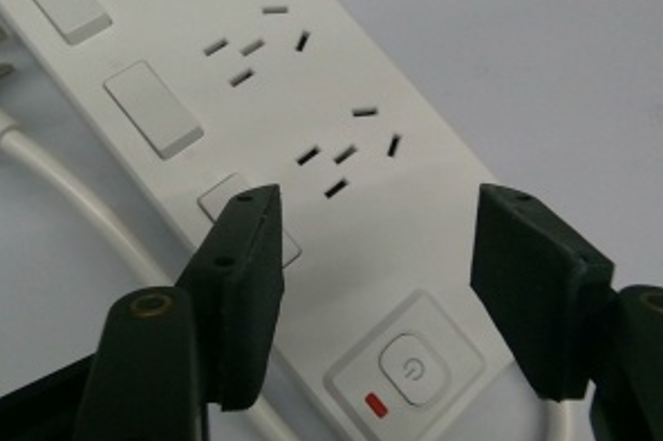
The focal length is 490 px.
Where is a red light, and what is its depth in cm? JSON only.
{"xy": [372, 399], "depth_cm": 12.6}
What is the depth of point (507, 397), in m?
0.159
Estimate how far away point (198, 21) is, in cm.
14.8
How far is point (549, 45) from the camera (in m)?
0.198
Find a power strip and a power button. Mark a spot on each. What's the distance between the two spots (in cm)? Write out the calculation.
Power strip: at (236, 90), depth ≈ 14.4 cm
Power button: at (415, 370), depth ≈ 13.0 cm
Offset across the image ≈ 9.4 cm
Depth offset = 14.4 - 13.0 = 1.4 cm
Distance = √(offset across the image² + depth offset²) = √(9.4² + 1.4²) = 9.5 cm
